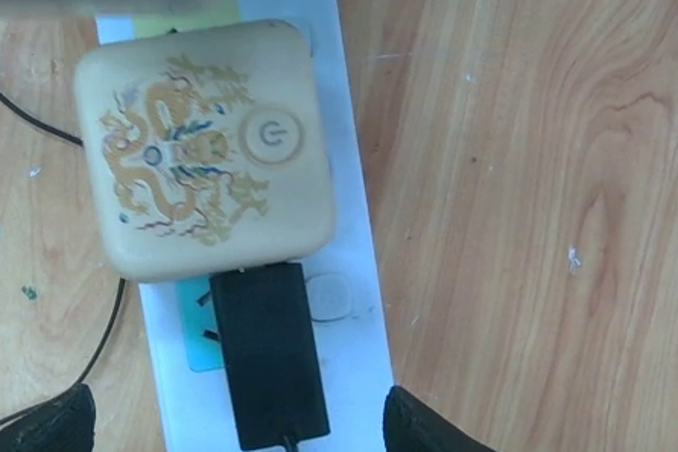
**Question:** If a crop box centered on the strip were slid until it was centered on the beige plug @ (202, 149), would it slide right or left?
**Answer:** Left.

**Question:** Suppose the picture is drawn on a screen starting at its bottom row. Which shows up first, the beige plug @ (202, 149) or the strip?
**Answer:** The strip.

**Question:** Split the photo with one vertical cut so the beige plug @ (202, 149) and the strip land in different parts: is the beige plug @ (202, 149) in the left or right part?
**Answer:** Left.

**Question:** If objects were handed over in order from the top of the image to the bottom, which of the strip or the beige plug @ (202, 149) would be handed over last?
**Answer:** The strip.

